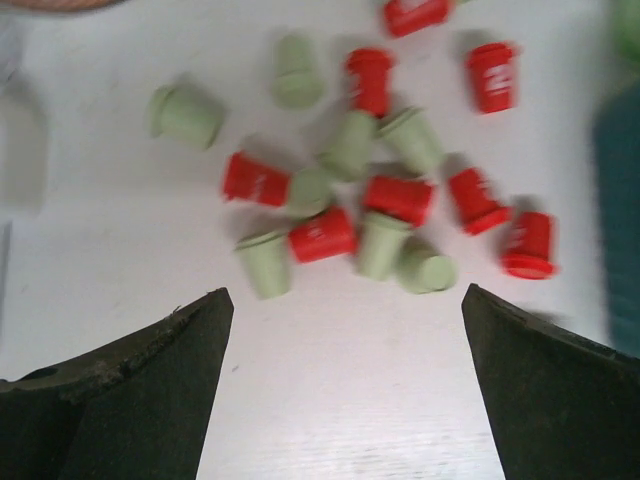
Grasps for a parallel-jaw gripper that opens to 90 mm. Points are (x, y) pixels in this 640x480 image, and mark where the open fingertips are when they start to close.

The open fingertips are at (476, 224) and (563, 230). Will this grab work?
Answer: No

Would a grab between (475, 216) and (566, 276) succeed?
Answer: No

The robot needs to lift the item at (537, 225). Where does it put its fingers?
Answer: [[516, 191], [525, 302]]

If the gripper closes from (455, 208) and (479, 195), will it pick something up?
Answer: No

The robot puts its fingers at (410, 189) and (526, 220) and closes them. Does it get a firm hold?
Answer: No

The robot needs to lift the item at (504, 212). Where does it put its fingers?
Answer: [[438, 216], [497, 189]]

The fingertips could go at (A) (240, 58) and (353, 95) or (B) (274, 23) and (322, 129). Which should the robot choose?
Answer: B

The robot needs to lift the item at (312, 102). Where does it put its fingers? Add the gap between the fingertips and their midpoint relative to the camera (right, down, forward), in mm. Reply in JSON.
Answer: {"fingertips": [[262, 78], [334, 75]], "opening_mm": 53, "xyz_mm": [-16, -120, 284]}

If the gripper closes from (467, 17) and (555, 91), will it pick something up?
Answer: No

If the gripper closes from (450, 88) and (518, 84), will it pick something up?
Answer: Yes

